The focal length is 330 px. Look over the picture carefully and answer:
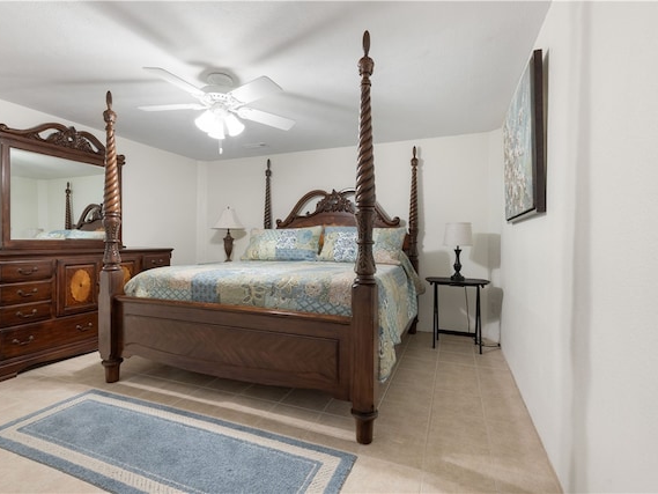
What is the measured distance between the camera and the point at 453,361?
2981 mm

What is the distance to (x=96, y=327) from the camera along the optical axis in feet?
10.2

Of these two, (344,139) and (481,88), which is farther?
(344,139)

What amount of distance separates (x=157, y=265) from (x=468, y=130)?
3804 mm

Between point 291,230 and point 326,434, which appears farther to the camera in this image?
point 291,230

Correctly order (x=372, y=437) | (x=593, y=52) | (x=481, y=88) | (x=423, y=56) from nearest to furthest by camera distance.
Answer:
(x=593, y=52), (x=372, y=437), (x=423, y=56), (x=481, y=88)

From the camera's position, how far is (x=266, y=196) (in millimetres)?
4522

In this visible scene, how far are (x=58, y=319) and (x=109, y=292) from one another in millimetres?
895

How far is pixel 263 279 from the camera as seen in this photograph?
2095mm

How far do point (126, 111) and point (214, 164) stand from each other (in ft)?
6.50

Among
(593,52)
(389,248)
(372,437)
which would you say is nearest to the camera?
(593,52)

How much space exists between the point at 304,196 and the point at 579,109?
3.36 metres

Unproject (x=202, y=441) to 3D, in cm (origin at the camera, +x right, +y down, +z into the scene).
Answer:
(-66, 101, 171)

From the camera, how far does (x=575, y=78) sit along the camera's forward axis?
4.41ft

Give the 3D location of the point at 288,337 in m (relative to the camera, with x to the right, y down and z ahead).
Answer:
(-0.24, 0.52, 1.93)

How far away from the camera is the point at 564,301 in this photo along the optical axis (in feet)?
4.65

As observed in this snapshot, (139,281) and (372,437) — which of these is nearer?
(372,437)

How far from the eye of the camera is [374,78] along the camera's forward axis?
2.49m

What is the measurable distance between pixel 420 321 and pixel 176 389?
9.02ft

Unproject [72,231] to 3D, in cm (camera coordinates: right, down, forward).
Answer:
(-260, -15, 325)

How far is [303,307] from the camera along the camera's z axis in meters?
1.96

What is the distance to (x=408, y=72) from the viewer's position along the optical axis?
2.40m

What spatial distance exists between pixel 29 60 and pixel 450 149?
12.5 ft
